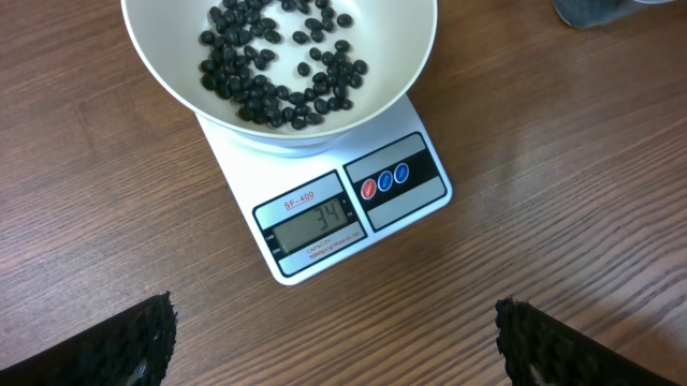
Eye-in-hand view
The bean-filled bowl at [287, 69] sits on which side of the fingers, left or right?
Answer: left
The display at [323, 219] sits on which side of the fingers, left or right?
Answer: left
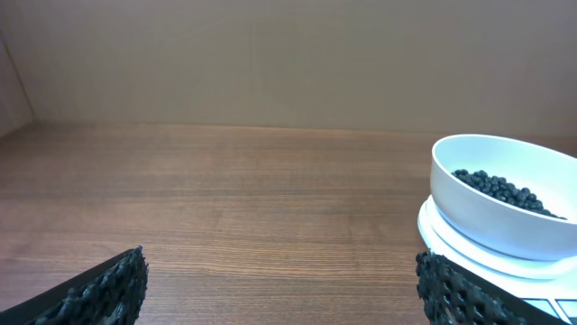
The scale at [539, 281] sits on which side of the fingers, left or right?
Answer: right
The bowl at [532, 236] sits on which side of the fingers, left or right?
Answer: right
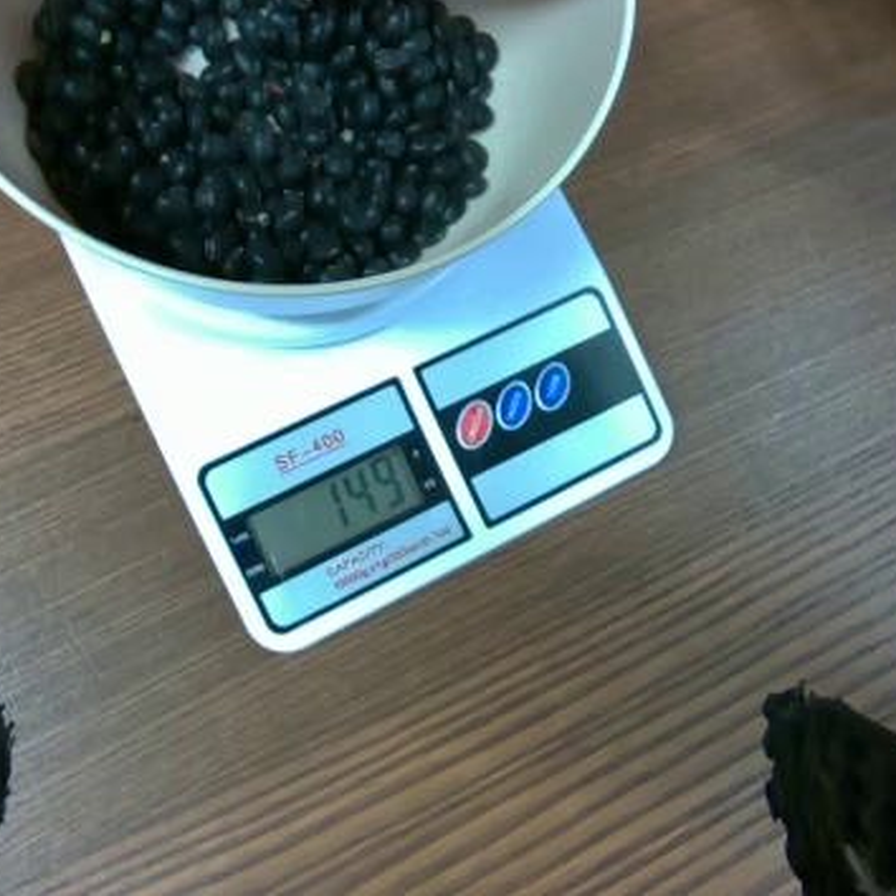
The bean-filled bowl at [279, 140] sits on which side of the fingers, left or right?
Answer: left
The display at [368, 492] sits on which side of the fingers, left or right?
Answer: left
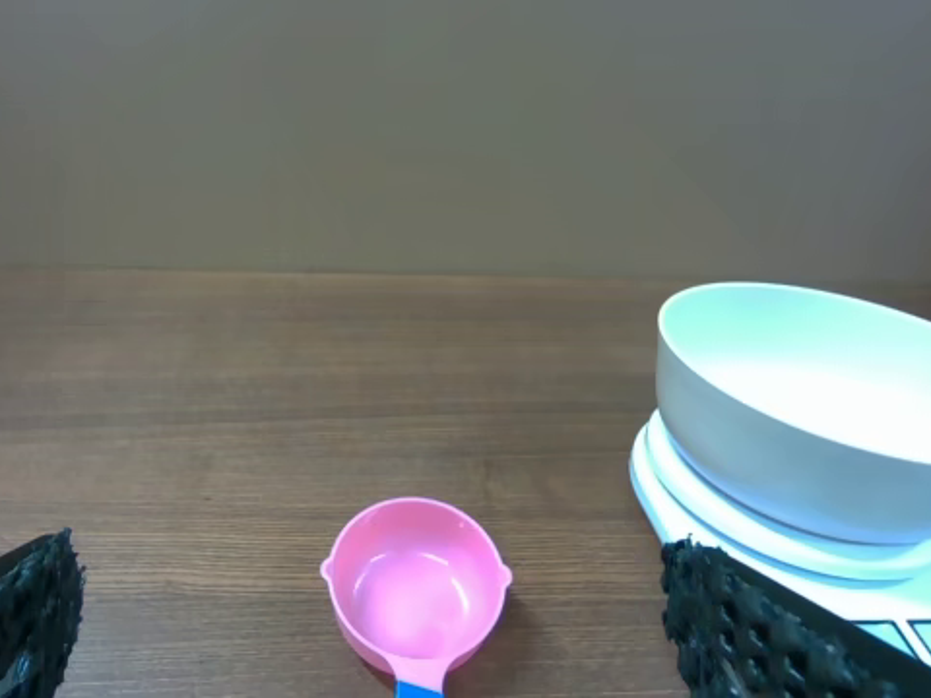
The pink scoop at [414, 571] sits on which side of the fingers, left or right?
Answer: right
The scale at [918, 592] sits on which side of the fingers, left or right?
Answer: right
